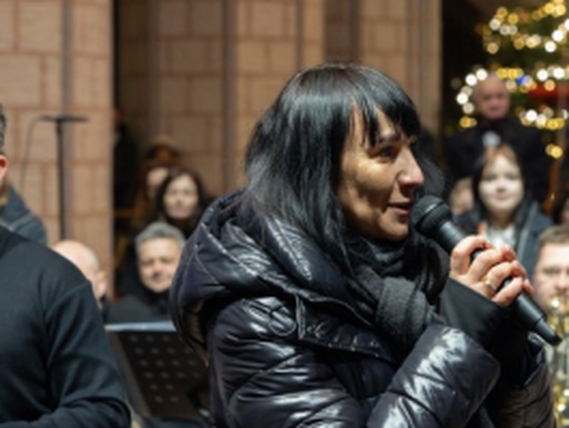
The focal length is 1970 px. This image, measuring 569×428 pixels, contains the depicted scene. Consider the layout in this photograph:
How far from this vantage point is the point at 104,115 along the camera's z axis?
10.5 m

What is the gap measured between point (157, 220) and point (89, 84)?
2.71 feet

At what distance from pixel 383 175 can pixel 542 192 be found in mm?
10115

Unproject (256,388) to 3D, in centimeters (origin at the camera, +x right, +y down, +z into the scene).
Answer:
(-4, 25, 286)

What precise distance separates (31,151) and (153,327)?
12.2ft

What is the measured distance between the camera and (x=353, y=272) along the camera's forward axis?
9.62 ft

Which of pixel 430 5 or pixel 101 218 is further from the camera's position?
pixel 430 5

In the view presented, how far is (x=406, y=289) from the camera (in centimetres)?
294

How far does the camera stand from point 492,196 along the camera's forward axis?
852 centimetres

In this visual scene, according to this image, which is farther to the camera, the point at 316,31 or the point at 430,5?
the point at 430,5

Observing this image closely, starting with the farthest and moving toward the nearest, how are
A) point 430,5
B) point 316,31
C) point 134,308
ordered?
point 430,5 > point 316,31 > point 134,308

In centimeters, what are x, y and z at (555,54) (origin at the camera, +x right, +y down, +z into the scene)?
(257, -151, 1867)

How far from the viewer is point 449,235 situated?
290 cm

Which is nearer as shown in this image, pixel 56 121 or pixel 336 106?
pixel 336 106

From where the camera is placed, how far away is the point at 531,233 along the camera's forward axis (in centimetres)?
861

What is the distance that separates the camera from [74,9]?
10.1 meters

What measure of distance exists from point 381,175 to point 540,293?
3735 mm

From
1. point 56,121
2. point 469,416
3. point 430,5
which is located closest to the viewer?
point 469,416

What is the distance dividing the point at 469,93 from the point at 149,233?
875 centimetres

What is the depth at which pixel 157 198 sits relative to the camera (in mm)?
10242

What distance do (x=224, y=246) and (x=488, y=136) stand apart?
976 centimetres

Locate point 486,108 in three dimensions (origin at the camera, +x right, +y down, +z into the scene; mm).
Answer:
(1297, -676, 12640)

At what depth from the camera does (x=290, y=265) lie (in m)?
2.88
